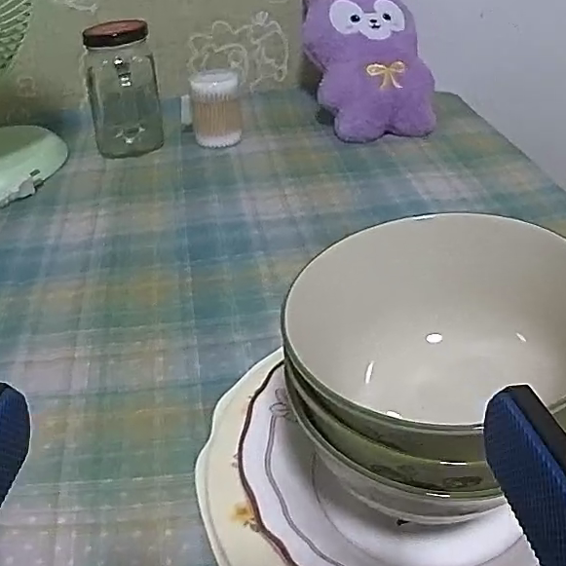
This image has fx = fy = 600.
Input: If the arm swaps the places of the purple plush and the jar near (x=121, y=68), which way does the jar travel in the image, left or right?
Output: right
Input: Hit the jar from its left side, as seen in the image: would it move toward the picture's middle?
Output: yes
